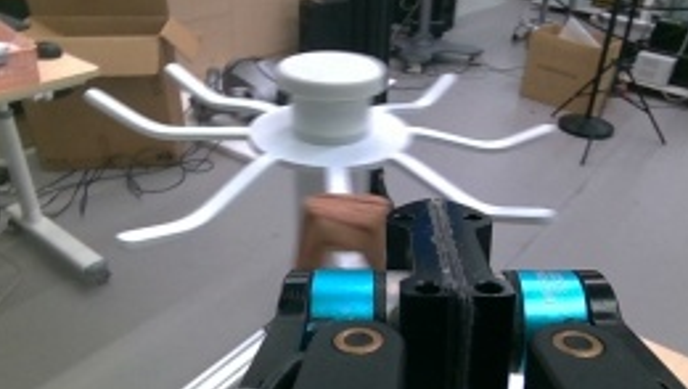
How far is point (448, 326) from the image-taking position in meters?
0.079

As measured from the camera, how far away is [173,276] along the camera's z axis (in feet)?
5.718

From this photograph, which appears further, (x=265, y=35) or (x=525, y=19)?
(x=525, y=19)

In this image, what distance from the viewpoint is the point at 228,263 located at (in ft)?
5.933

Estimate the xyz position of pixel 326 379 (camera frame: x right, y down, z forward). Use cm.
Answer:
(-0.2, 2.1, 6.3)

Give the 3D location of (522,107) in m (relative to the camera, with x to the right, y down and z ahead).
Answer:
(0.956, -0.466, 3.033)

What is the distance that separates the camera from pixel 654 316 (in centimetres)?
160.2

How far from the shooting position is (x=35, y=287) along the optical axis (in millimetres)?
1694

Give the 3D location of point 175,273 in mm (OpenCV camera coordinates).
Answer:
(-505, 241, 1751)

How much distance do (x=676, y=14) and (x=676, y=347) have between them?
7.865 ft

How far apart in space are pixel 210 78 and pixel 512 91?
5.445ft

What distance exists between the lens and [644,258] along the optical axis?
185.3 centimetres

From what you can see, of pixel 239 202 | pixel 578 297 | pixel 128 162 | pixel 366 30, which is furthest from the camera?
pixel 128 162

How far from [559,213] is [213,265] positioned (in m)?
1.261

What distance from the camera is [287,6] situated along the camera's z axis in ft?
10.691

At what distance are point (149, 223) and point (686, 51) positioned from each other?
2.983 meters

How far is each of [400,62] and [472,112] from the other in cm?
78.3

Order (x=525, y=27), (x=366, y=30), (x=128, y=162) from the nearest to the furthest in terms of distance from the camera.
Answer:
1. (x=366, y=30)
2. (x=128, y=162)
3. (x=525, y=27)

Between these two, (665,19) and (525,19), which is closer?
(665,19)

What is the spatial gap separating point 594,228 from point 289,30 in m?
2.073

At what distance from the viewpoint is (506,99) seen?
313.0 centimetres

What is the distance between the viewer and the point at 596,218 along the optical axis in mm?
2071

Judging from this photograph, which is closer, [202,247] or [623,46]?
[202,247]
